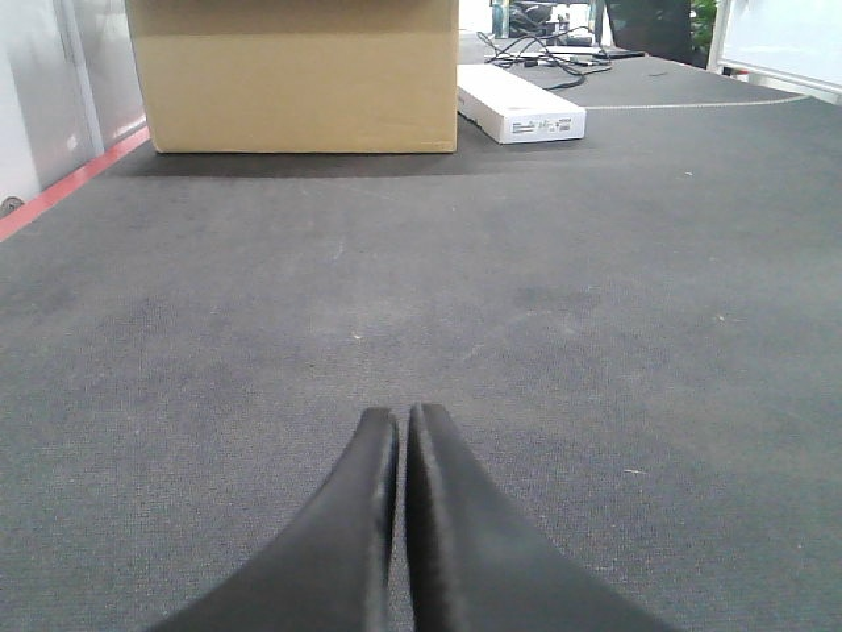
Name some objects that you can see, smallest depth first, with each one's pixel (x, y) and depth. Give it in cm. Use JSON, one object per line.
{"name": "cardboard box", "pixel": [216, 75], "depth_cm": 92.7}
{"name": "white box", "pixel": [509, 108], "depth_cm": 103.7}

